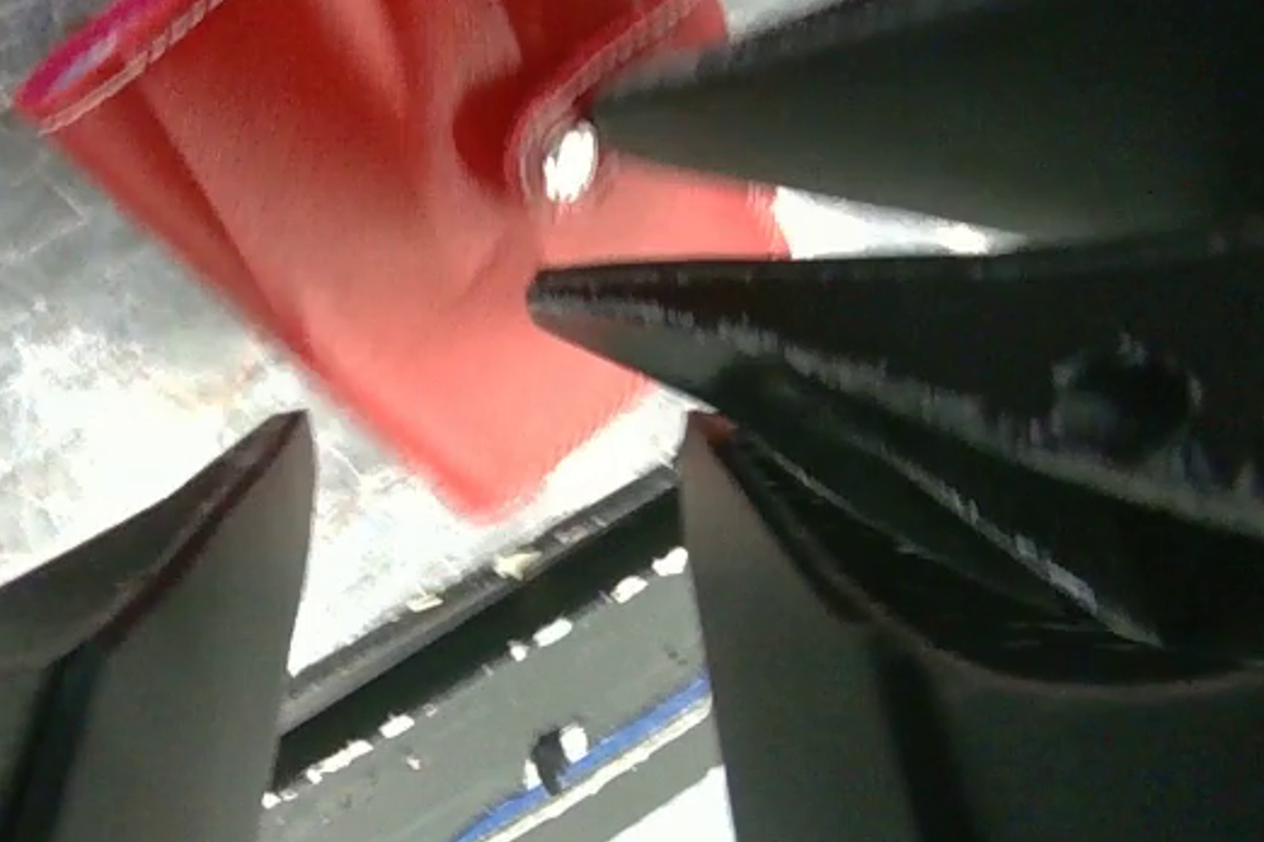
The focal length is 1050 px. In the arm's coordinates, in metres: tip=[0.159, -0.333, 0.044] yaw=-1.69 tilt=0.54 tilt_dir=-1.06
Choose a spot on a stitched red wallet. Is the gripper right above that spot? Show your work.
Stitched red wallet: at (311, 102)
Where the gripper would land: (447, 370)
Gap right in the picture ≈ -0.016 m
Gap up in the picture ≈ 0.045 m
Picture right, in the arm's axes = (cos(yaw), sin(yaw)) = (cos(-1.69), sin(-1.69)) = (-0.119, -0.993)
Picture up, in the arm's axes = (-sin(yaw), cos(yaw)) = (0.993, -0.119)
Move = gap right × picture right + gap up × picture up = -0.016 × (-0.119, -0.993) + 0.045 × (0.993, -0.119) = (0.047, 0.011) m
Target = tip + move = (0.159, -0.333) + (0.047, 0.011) = (0.206, -0.322) m
Length of the move = √(0.047² + 0.011²) = 0.048 m
Lined up (within 0.02 m)? 0.048 ≥ 0.02, so no
